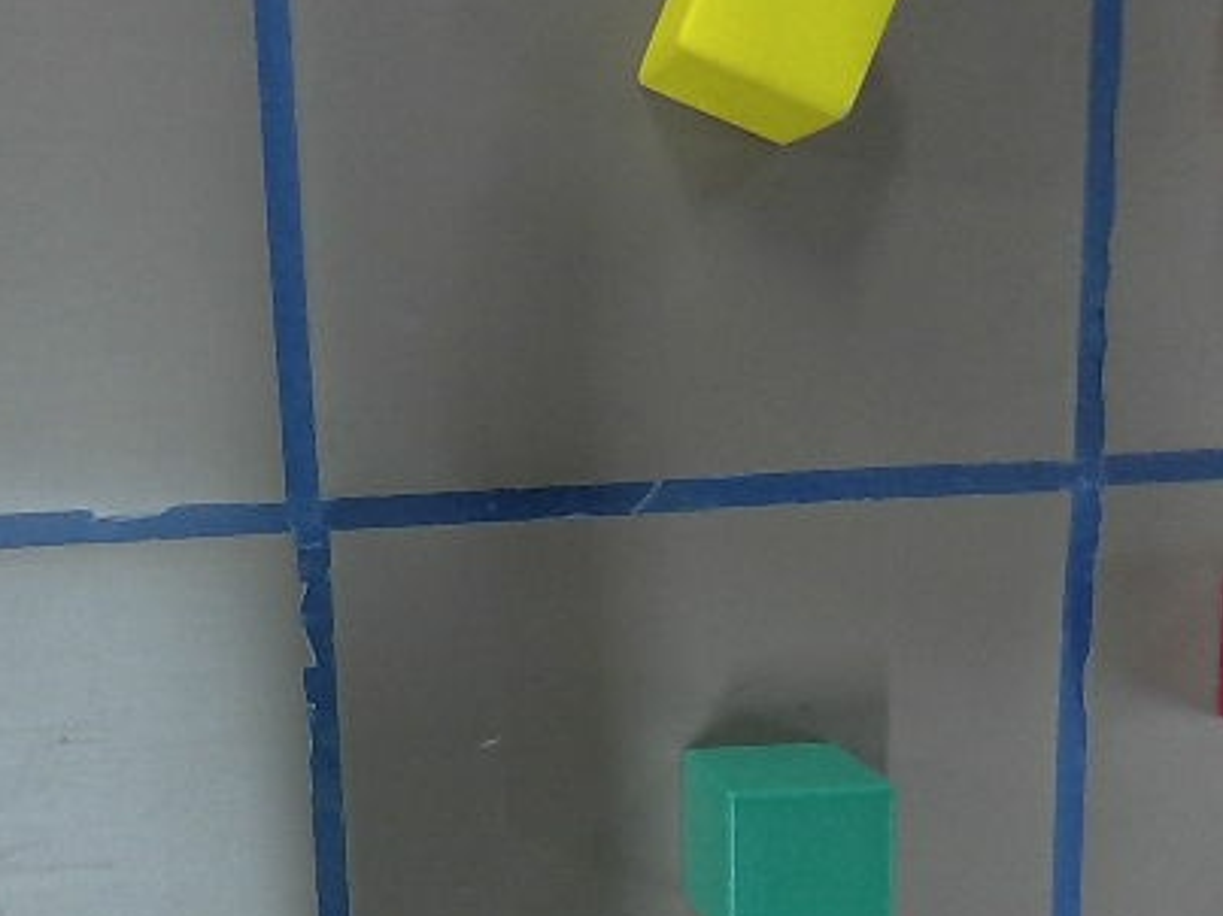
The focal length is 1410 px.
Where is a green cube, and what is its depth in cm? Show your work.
Location: (790, 823)
Opposite edges: (686, 851), (892, 845)
Size in pixels = √((892 − 686)² + (851 − 845)²) = 206 px
True size ≈ 6.2 cm
Depth = focal length × true size / size in pixels = 1410 × 6.2 / 206 = 42.4 cm
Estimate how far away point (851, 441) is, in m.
0.430
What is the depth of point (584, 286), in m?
0.416
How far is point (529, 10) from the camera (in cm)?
40.0
